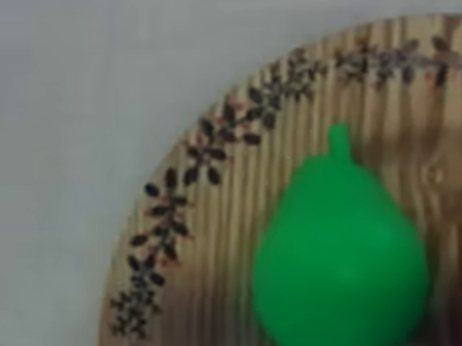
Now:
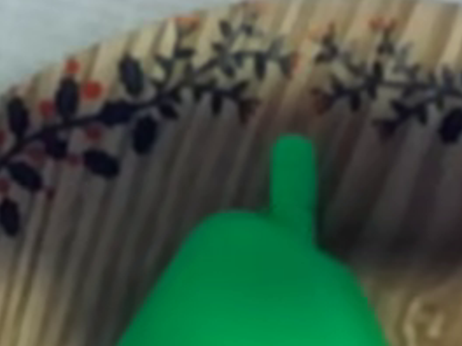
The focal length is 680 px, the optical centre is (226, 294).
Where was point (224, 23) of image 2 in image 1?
[289, 61]
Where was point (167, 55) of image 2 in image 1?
[268, 82]
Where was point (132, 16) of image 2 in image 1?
[247, 71]
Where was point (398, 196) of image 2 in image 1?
[394, 116]
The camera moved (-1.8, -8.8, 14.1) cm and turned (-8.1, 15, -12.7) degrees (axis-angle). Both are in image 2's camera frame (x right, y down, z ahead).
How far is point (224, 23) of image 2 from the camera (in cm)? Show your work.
Match in image 1: (289, 61)
Lens distortion: too large to triangulate
Depth by eye ≈ 13.8 cm
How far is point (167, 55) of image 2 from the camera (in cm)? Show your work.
Match in image 1: (268, 82)
Lens distortion: too large to triangulate
Depth by eye ≈ 14.0 cm
